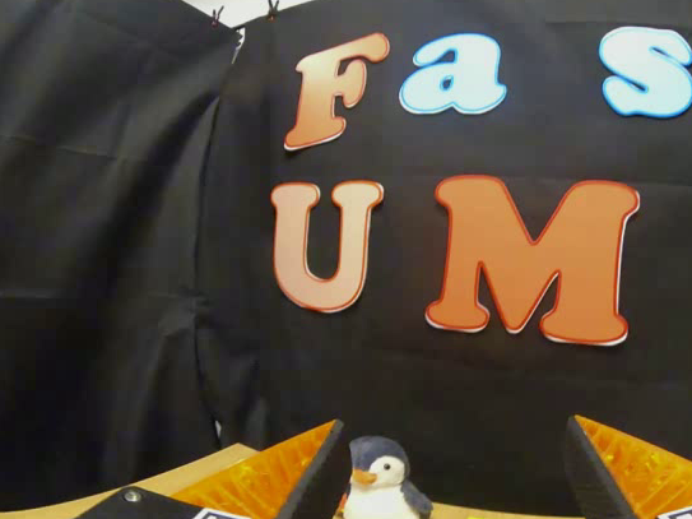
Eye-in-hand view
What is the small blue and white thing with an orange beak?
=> It is a plush penguin.
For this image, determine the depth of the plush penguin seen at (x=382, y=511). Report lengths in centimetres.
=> around 51.9 cm
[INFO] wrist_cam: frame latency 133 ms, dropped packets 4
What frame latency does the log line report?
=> 133 ms
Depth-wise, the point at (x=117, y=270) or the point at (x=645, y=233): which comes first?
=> the point at (x=645, y=233)
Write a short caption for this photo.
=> A toy bird sits between two gripper fingers in front of a dark backdrop decorated with big letters.
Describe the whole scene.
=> A black cloth hangs across the background with large orange and pale blue letters fixed to it. At the bottom, a small plush penguin sits on a light wooden surface between two gripper fingers with orange inner parts.
